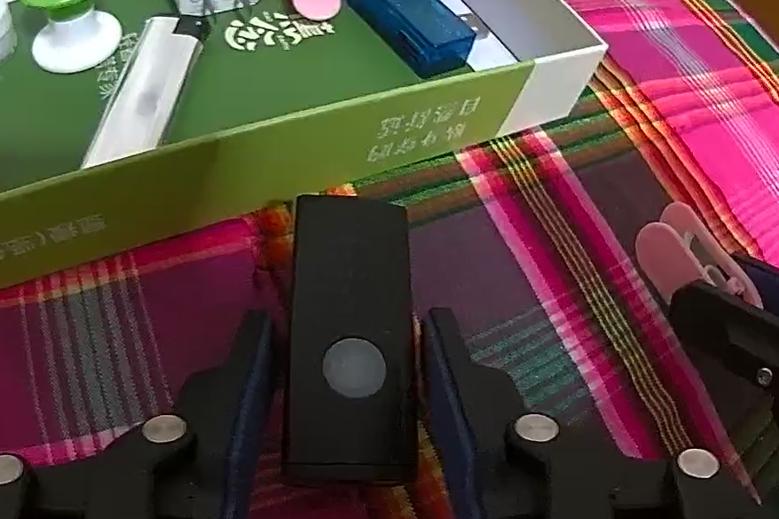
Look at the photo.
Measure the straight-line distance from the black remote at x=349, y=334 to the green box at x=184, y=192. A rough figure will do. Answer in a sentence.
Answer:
The distance of the black remote from the green box is about 50 millimetres.
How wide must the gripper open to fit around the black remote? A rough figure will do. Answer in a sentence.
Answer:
The span of the black remote from edge to edge is 26 millimetres.
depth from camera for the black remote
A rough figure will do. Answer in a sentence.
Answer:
From the viewpoint of this photo, the black remote is 108 millimetres away.
